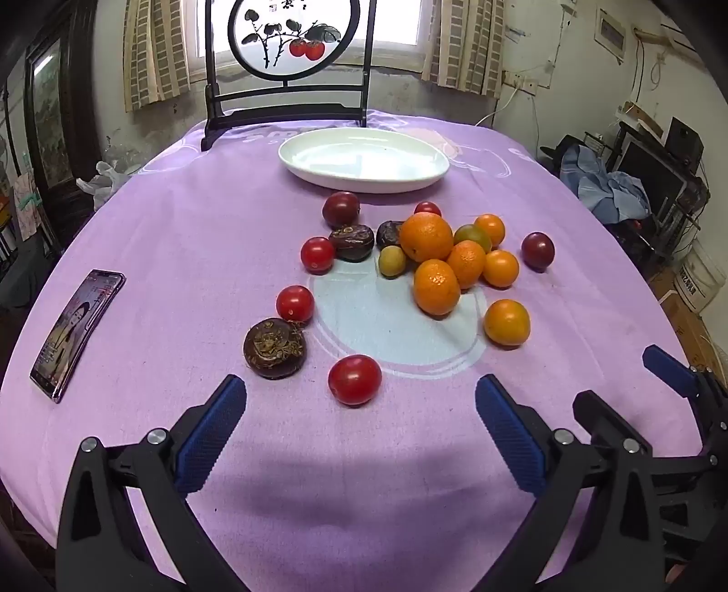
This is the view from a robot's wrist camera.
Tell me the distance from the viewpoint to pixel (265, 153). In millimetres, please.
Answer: 421
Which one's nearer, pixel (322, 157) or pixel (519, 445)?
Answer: pixel (519, 445)
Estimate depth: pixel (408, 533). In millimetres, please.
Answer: 117
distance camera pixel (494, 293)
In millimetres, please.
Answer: 245
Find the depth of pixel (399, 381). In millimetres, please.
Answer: 183
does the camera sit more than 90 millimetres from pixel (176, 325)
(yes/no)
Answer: Yes
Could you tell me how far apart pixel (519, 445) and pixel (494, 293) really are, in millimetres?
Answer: 200
